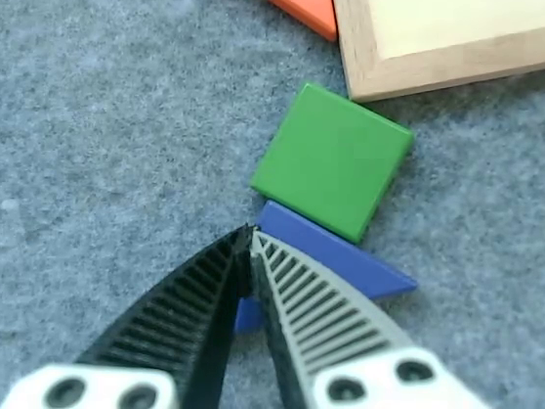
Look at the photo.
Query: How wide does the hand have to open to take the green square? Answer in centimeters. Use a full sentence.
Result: The width of the green square is 3.5 centimeters.
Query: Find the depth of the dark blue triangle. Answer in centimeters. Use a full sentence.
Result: The depth of the dark blue triangle is 12.1 centimeters.
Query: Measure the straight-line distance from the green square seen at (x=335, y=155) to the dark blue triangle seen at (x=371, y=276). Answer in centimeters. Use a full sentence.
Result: Between the green square seen at (x=335, y=155) and the dark blue triangle seen at (x=371, y=276), the distance is 3.5 centimeters.
